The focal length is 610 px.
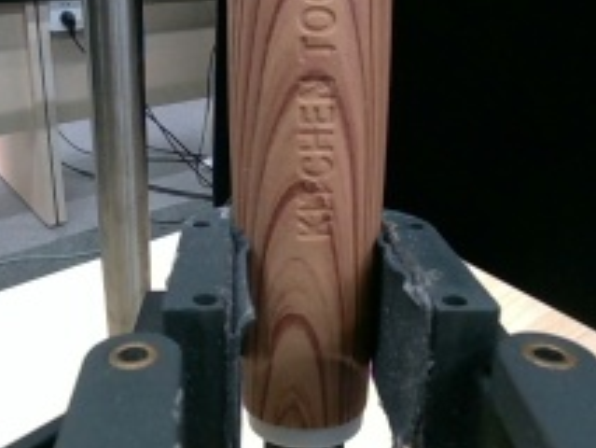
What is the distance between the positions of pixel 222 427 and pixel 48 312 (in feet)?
1.536

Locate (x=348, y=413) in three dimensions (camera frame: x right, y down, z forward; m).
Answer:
(0.009, 0.034, 0.110)

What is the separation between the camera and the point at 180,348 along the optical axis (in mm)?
78

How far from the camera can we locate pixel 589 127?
105.5 centimetres

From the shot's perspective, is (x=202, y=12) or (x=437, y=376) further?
(x=202, y=12)

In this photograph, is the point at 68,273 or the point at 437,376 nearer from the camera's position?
the point at 437,376

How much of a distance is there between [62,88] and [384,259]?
1.744 m

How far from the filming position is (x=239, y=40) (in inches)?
3.60

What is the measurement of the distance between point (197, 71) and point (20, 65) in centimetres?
54.7

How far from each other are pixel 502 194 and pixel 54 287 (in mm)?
907

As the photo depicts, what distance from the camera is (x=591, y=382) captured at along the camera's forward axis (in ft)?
0.231

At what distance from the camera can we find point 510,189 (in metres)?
1.182

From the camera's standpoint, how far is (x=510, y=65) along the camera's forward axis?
112.4cm

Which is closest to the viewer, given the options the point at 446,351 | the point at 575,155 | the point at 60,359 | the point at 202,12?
the point at 446,351

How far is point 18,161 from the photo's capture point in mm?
1913

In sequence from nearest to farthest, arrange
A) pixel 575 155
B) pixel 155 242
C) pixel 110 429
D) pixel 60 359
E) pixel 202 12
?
pixel 110 429 → pixel 60 359 → pixel 155 242 → pixel 575 155 → pixel 202 12

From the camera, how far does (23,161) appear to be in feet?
6.141

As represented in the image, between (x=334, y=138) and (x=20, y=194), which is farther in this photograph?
(x=20, y=194)

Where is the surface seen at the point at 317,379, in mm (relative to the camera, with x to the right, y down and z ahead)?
(3, 26, 103)

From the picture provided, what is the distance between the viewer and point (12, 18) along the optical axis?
149.4 centimetres

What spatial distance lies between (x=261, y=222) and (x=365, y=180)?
0.68 inches

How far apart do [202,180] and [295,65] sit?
2085 mm

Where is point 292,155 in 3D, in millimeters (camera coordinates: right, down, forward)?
(-1, -10, 92)
